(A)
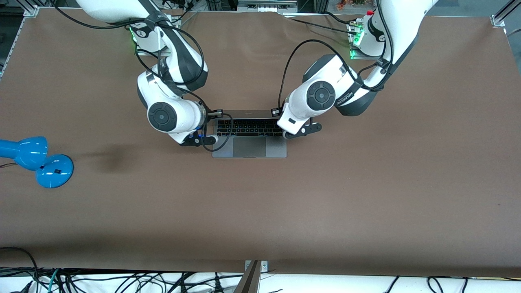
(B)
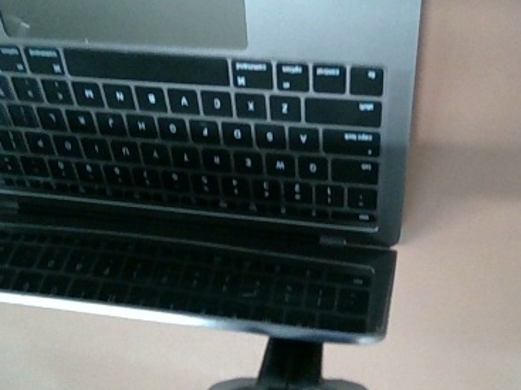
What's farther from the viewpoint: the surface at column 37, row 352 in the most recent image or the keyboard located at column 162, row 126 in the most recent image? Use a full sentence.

From the camera's viewpoint, the farther of the surface at column 37, row 352 in the most recent image and the keyboard located at column 162, row 126 in the most recent image is the surface at column 37, row 352 in the most recent image.

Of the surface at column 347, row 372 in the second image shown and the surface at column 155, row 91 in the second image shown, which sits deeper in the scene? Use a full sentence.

Comparing the surface at column 155, row 91 in the second image shown and the surface at column 347, row 372 in the second image shown, the more distant object is the surface at column 347, row 372 in the second image shown.

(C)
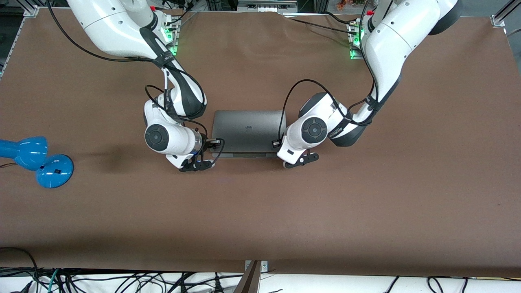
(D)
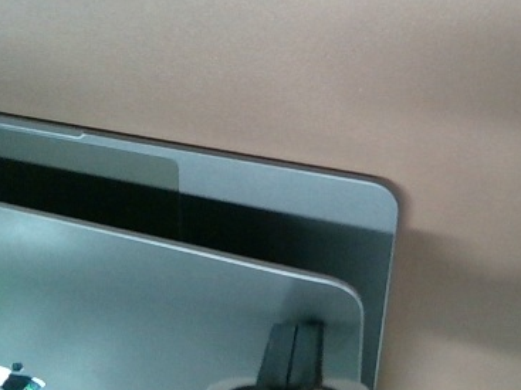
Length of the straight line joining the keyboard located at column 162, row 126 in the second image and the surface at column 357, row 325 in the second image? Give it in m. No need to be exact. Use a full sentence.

In the real scene, the keyboard located at column 162, row 126 in the second image and the surface at column 357, row 325 in the second image are separated by 0.15m, point to point.

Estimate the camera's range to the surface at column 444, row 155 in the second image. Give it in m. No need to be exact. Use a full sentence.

The camera sees the surface at column 444, row 155 in the second image at a depth of 0.29m.

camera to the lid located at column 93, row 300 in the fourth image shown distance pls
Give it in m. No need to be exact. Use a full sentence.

The camera sees the lid located at column 93, row 300 in the fourth image shown at a depth of 0.20m.

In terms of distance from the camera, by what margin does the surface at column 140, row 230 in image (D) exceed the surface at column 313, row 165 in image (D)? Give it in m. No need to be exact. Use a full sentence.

The camera's distance to the surface at column 140, row 230 in image (D) is greater than its distance to the surface at column 313, row 165 in image (D) by 0.03m.

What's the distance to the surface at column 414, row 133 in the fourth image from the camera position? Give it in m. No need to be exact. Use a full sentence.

The surface at column 414, row 133 in the fourth image appears at a camera distance of 0.18m.

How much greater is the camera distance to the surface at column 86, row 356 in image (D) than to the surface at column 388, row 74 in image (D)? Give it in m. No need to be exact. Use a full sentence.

The extra depth of the surface at column 86, row 356 in image (D) over the surface at column 388, row 74 in image (D) is 0.04m.

